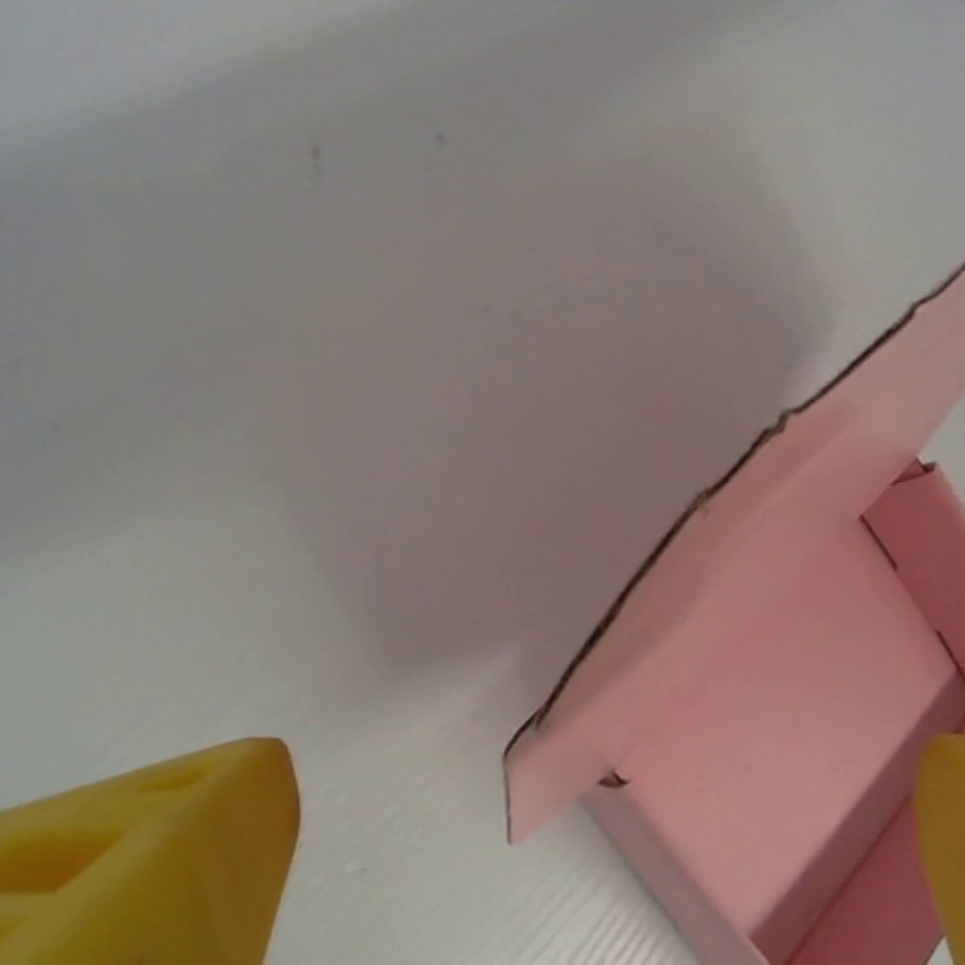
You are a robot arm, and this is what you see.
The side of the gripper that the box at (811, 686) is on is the right.
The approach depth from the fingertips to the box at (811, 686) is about 14.5 cm.
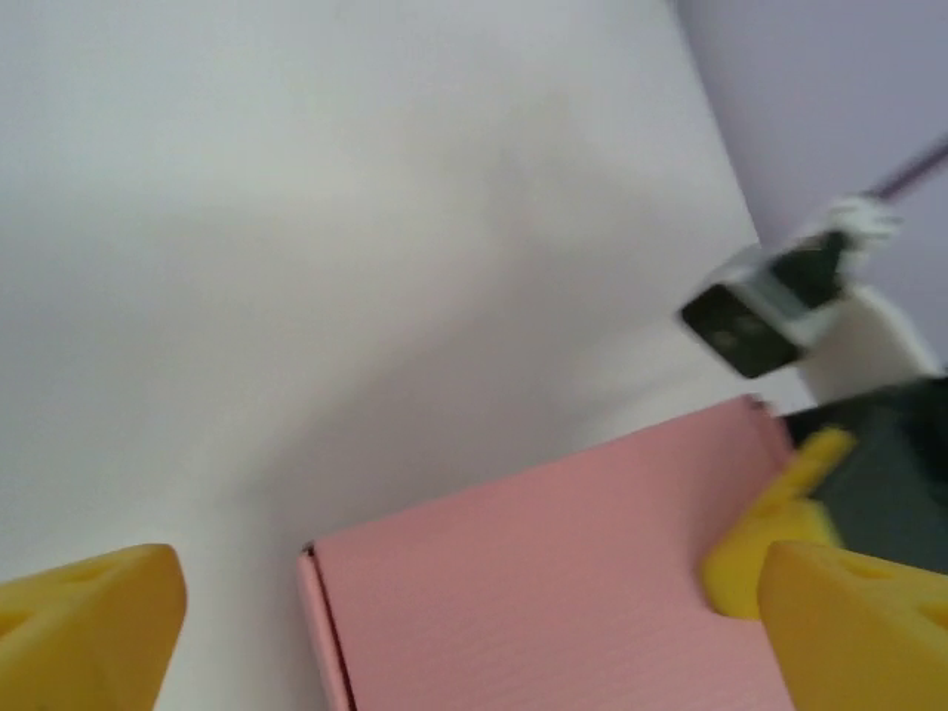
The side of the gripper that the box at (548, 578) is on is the right.
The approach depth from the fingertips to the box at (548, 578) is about 4.9 cm.
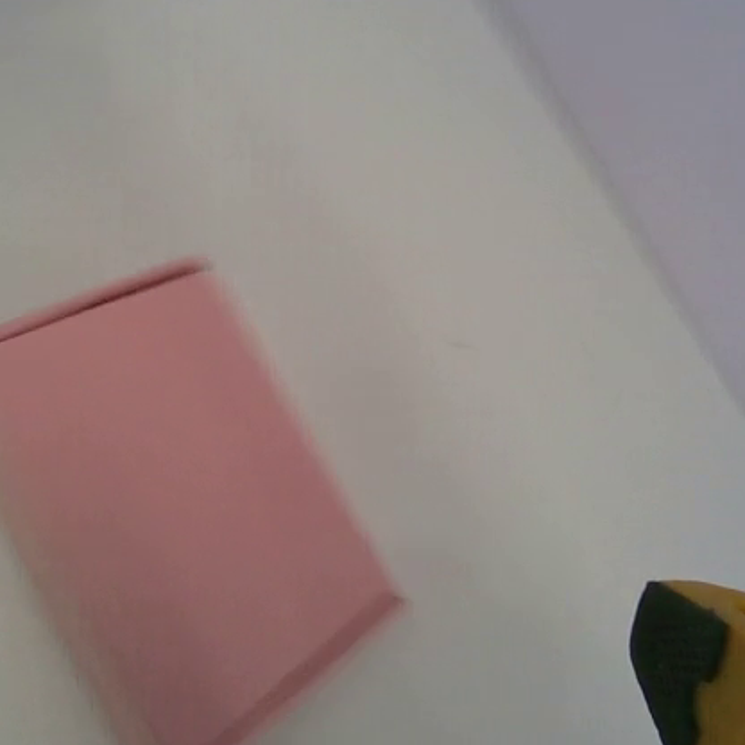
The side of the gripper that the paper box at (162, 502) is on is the left.
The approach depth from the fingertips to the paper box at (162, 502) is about 14.3 cm.
